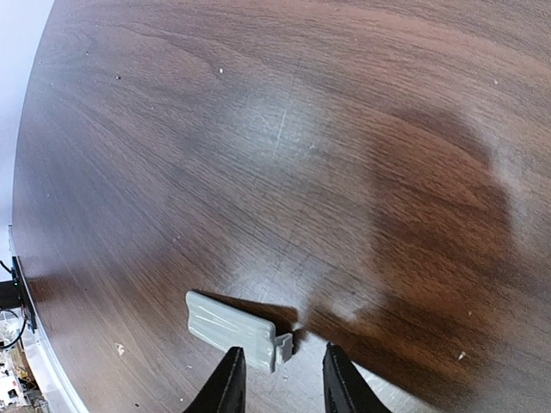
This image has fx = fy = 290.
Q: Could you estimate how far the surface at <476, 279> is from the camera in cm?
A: Around 7 centimetres.
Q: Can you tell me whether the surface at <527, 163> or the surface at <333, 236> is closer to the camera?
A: That would be the surface at <527, 163>.
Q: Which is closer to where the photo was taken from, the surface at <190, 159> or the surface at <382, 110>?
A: That would be the surface at <382, 110>.
